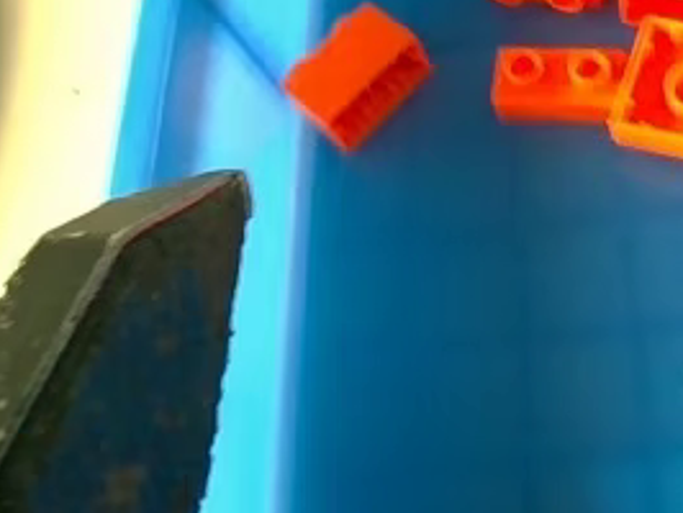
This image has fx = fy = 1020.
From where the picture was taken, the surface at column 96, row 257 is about 0.076 meters away.
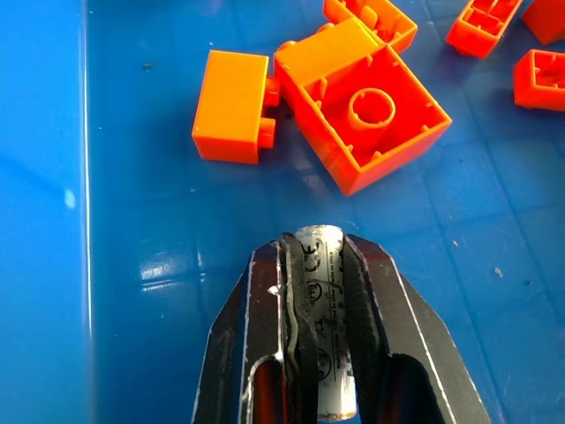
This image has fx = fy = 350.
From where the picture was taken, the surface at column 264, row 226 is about 0.111 meters away.
